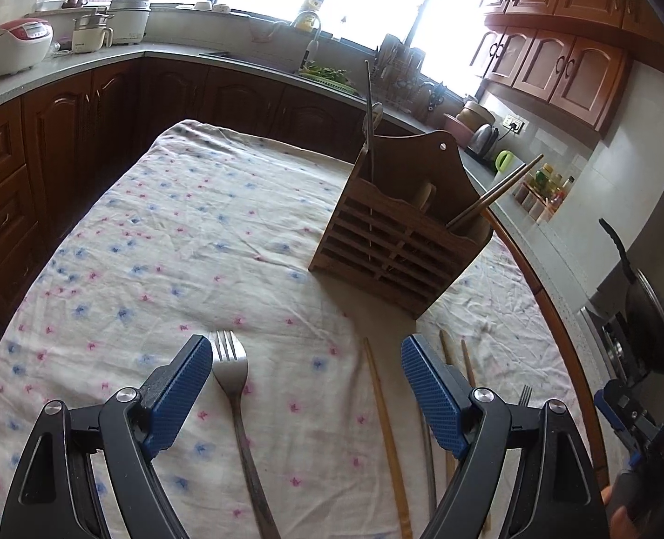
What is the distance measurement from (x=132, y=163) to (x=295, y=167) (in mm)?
1270

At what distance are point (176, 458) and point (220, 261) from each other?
18.3cm

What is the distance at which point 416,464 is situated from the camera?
19.4 centimetres

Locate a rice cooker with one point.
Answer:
[16,46]

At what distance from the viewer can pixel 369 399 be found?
224mm

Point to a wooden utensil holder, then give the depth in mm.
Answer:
(400, 239), 264 mm

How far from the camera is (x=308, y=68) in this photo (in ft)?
3.720

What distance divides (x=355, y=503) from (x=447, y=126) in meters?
1.802

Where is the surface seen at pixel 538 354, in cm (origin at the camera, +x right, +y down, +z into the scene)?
(35.8, 14.6, 38.3)

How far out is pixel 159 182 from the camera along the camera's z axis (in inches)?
12.02

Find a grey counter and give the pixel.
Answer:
(62, 67)

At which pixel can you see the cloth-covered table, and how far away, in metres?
[179,235], 0.261 metres

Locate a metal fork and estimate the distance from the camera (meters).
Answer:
(239,416), 0.173 meters

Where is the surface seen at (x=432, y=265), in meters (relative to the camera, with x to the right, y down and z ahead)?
(0.100, -0.003, 0.272)

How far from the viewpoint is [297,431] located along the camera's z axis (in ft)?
0.597

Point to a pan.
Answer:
[644,309]

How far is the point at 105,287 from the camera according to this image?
18.5 centimetres

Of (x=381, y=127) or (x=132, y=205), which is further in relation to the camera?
(x=381, y=127)

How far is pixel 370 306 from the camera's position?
30.4cm

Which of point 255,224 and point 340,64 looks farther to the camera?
point 340,64

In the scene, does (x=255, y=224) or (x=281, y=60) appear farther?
(x=281, y=60)

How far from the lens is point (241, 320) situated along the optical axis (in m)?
0.228

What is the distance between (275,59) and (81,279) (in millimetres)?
1667
